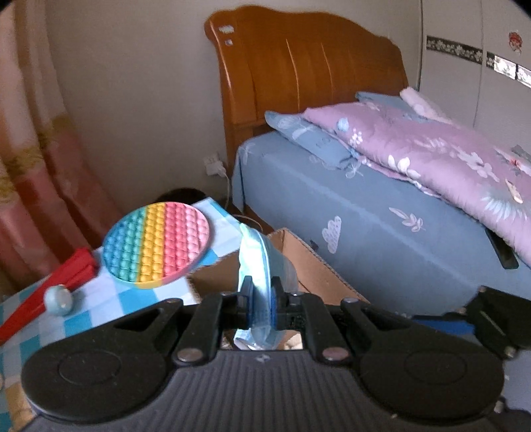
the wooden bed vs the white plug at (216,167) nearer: The wooden bed
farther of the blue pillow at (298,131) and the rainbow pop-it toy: The blue pillow
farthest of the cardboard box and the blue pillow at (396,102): The blue pillow
